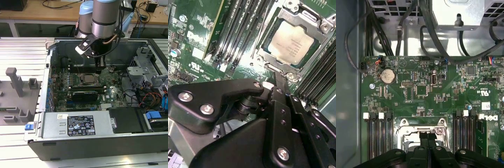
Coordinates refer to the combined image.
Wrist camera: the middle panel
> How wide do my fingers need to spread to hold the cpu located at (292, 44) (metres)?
Probably around 0.044 metres.
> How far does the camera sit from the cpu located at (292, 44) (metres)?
Its depth is about 0.175 metres.
